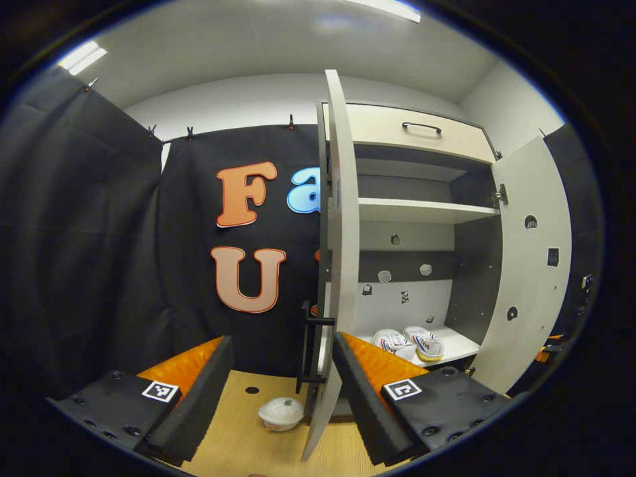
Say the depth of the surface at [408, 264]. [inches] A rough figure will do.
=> 29 in
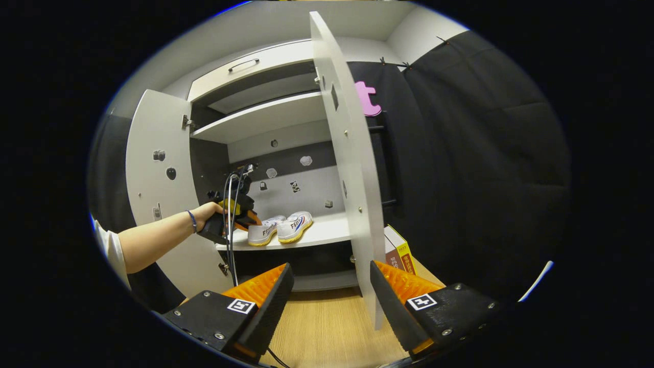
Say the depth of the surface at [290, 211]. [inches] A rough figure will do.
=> 28 in
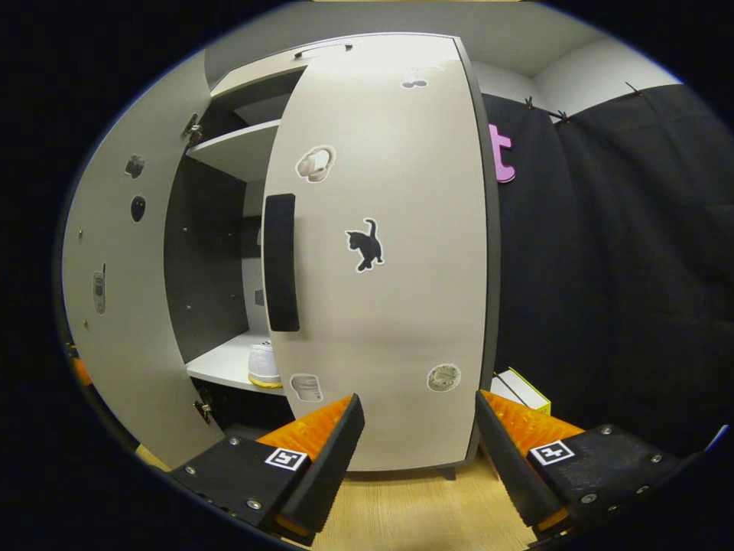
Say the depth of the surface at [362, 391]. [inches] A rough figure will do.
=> 10 in
